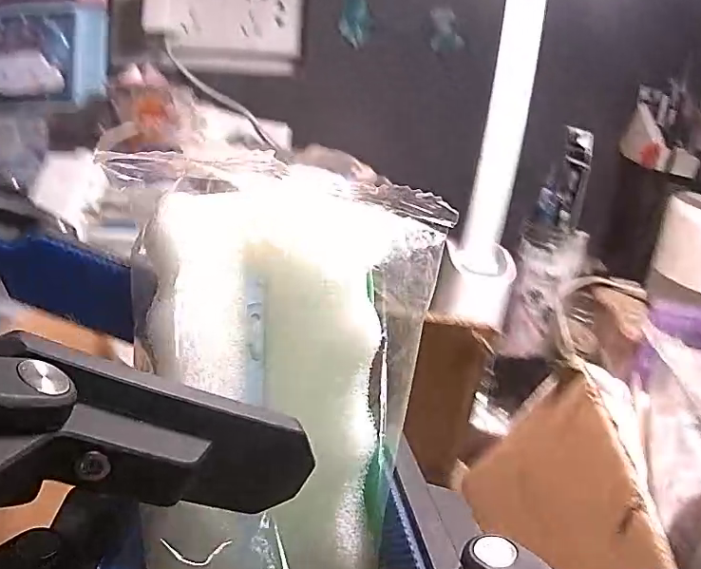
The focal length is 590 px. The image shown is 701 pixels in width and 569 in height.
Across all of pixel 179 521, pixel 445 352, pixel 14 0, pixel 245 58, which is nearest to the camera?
pixel 179 521

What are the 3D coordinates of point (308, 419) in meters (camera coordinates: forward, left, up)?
(0.097, 0.007, -0.023)

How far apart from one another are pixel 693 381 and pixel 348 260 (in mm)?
130

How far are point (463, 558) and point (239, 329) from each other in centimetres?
5.4

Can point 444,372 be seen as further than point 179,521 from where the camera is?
Yes

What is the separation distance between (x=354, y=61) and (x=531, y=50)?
214 millimetres

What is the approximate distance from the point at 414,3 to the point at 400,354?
48.1 centimetres

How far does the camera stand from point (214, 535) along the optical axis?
3.58 inches

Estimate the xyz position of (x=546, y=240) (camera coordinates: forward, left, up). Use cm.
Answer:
(48.9, -17.2, 3.7)

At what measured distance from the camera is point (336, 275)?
0.107m

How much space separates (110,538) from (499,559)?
0.061 m

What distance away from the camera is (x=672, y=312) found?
39.4 cm

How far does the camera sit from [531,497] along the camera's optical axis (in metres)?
0.170

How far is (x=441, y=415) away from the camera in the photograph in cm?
21.1

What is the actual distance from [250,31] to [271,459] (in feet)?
1.754

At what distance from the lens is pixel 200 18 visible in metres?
0.533

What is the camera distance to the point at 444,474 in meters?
0.221

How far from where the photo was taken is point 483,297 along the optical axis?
16.09 inches

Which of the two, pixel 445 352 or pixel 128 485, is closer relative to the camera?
pixel 128 485

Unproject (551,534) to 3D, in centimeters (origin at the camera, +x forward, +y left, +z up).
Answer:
(15.1, -6.0, -7.1)

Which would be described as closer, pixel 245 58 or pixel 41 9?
pixel 41 9

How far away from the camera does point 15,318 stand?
1.192ft

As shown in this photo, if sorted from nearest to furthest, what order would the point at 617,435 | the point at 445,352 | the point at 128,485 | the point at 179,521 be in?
1. the point at 128,485
2. the point at 179,521
3. the point at 617,435
4. the point at 445,352
